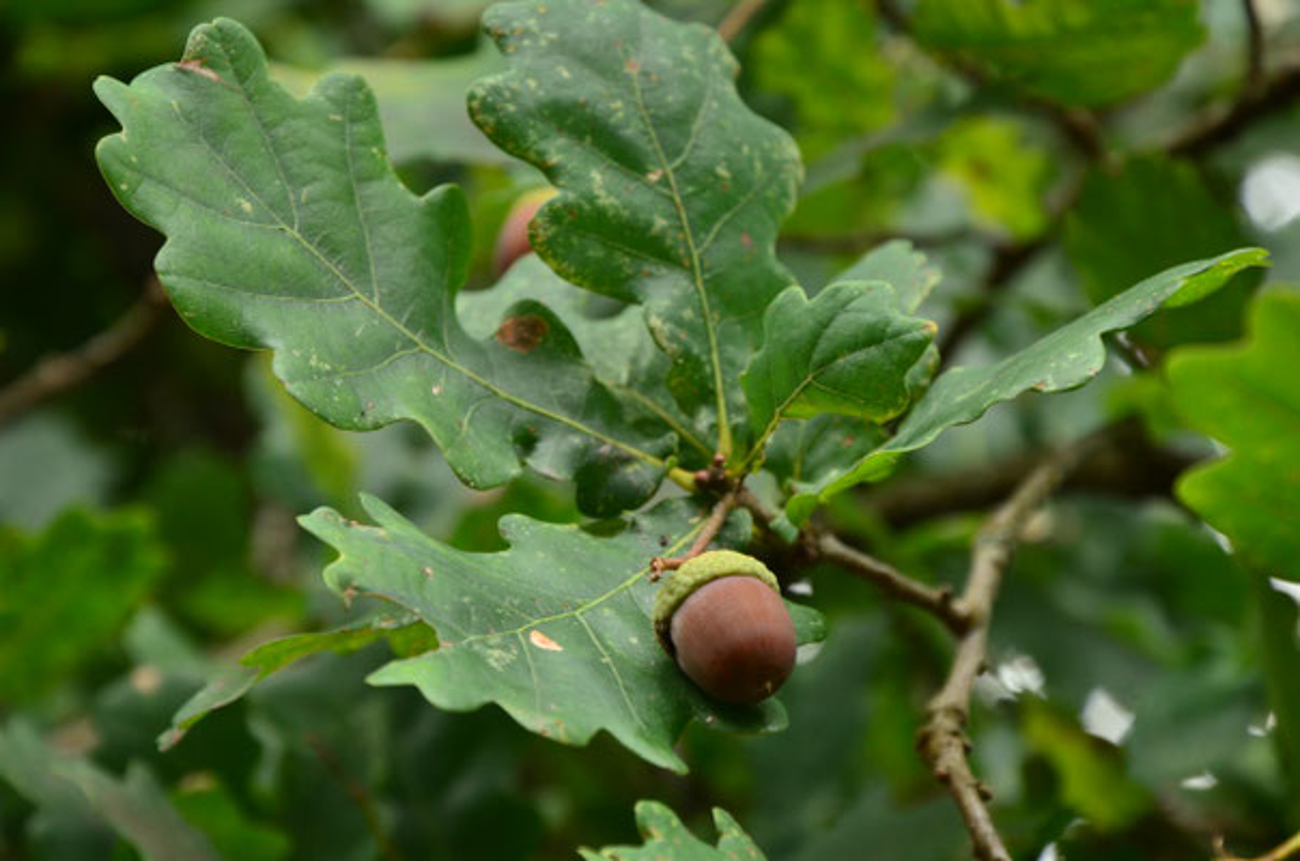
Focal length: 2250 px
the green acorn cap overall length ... 1.6 cm
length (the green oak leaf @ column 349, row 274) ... 9.5 cm
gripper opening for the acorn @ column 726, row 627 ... 1.6 cm
